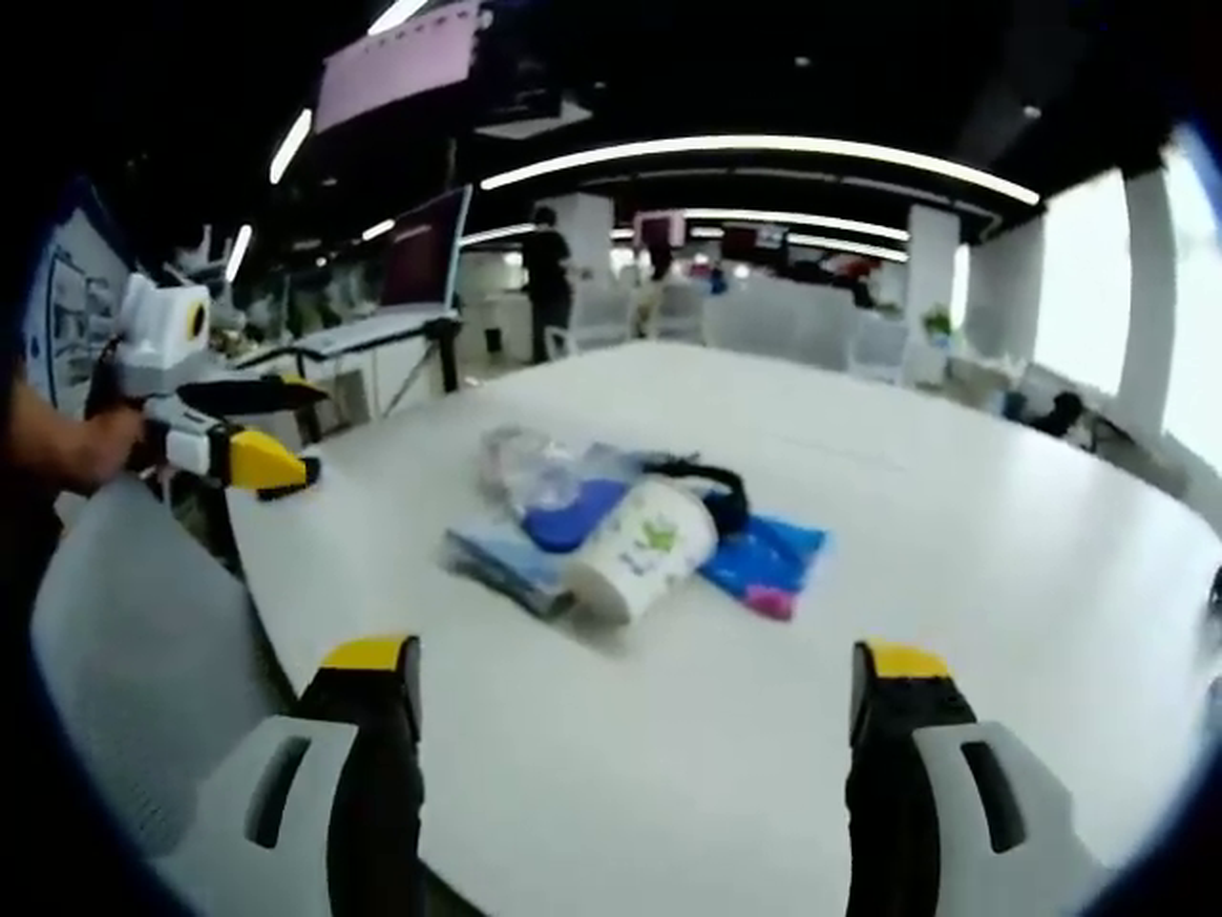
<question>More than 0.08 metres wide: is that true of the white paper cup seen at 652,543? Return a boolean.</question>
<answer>False</answer>
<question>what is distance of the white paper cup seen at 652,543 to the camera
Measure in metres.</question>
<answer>Its depth is about 0.228 metres.</answer>
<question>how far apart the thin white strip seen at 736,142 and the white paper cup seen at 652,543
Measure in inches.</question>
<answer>Around 170.5 inches.</answer>
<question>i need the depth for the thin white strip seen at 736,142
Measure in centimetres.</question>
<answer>293.9 centimetres from the camera.</answer>
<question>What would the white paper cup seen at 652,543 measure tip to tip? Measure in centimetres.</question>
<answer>Looks like 9.5 centimetres.</answer>
